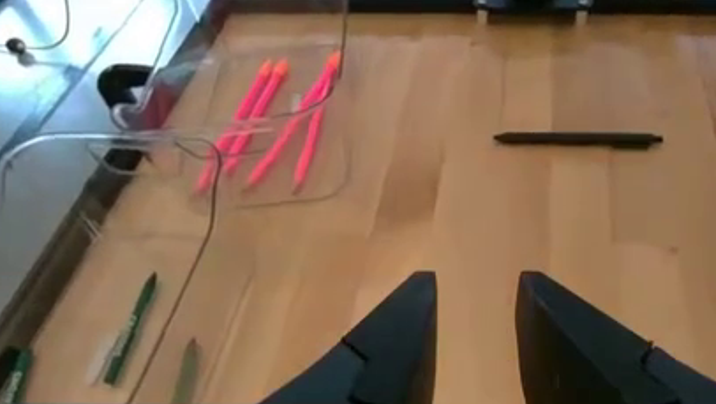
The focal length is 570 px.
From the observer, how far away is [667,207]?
1.402 feet

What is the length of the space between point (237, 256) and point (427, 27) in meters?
0.34

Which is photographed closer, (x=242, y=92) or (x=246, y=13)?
(x=242, y=92)

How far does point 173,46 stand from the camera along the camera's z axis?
632 millimetres

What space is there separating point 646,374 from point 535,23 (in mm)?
606

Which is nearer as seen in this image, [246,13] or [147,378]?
[147,378]

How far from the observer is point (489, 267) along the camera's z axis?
425 millimetres

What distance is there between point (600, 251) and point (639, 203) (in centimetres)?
5.8

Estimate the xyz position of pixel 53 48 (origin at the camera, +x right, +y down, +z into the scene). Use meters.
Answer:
(-1.229, -0.625, 2.479)

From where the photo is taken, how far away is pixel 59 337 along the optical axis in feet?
1.50

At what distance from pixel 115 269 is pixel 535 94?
1.320 ft

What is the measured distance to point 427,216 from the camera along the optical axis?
466mm

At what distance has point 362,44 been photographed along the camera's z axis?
2.077ft

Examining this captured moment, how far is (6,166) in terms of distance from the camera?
1.857 feet

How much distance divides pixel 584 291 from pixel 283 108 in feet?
1.12

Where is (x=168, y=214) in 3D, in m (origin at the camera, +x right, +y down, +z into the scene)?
(-0.163, 0.011, 0.519)

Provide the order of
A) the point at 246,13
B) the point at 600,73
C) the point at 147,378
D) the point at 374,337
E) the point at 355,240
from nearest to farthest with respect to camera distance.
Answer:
the point at 374,337, the point at 147,378, the point at 355,240, the point at 600,73, the point at 246,13

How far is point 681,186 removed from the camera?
17.21 inches

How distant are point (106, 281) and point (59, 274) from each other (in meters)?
0.04

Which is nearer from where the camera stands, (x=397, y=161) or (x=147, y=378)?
(x=147, y=378)

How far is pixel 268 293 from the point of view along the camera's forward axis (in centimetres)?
44.8

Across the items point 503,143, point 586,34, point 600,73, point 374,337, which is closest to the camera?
point 374,337

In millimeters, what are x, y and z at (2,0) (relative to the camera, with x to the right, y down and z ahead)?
(-1618, -923, 2818)
